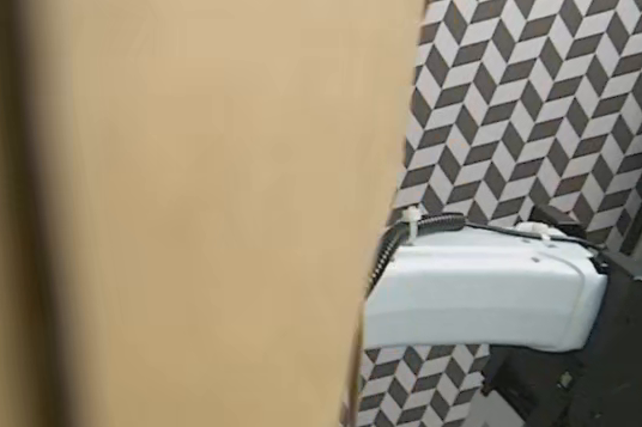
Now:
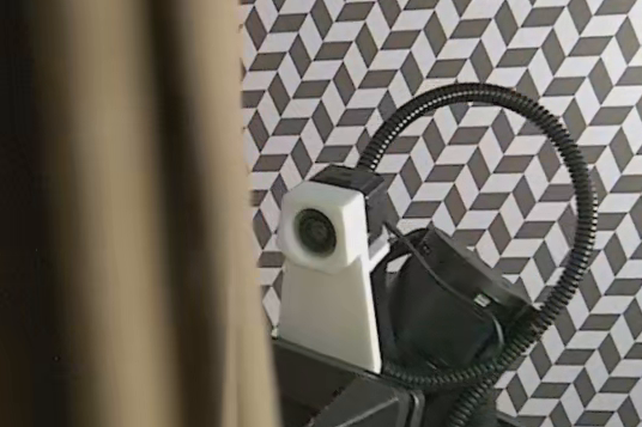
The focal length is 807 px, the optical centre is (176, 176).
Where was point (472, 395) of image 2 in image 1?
moved
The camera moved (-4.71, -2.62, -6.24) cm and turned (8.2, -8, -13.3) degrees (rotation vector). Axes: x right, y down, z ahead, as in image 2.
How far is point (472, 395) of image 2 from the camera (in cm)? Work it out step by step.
Match in image 1: it moved, so can't triangulate
Estimated depth: about 39.4 cm
